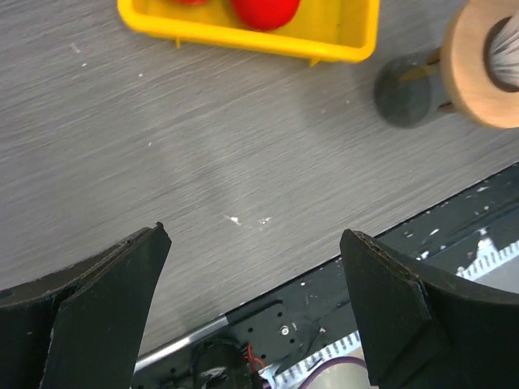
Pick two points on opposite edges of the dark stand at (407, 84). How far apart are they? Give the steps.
Physical size ≈ 9.0 cm
Edge pixels: (402, 55), (415, 126)
Size in the image = √((415 - 402)² + (126 - 55)²) = 72 px
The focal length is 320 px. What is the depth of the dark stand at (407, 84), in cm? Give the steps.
Distance = focal length × physical size / size in the image = 320 × 9.0 / 72 = 40.0 cm
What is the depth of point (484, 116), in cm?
26.2
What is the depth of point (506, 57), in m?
0.247
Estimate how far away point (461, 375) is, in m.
0.069
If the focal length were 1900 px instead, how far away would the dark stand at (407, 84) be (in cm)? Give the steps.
Distance = focal length × physical size / size in the image = 1900 × 9.0 / 72 = 237.5 cm
